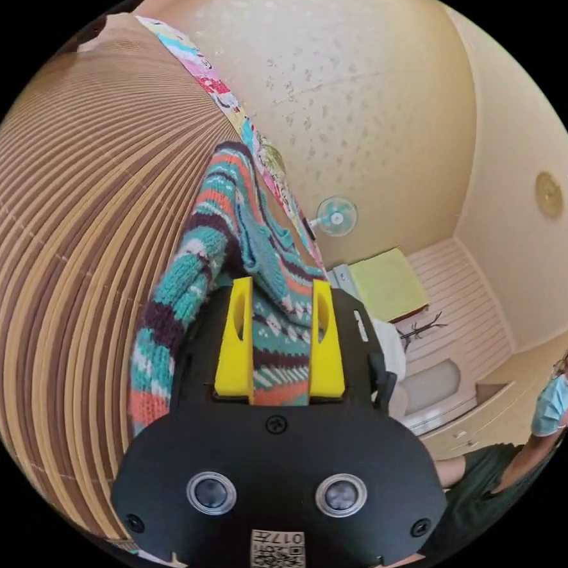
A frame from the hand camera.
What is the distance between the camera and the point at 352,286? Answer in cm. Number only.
277.1

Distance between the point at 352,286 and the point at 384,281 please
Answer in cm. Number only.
58.2

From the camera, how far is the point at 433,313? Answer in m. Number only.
2.419

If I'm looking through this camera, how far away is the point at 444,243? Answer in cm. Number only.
274.2

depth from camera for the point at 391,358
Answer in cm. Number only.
98.5

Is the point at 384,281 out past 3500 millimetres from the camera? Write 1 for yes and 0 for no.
0

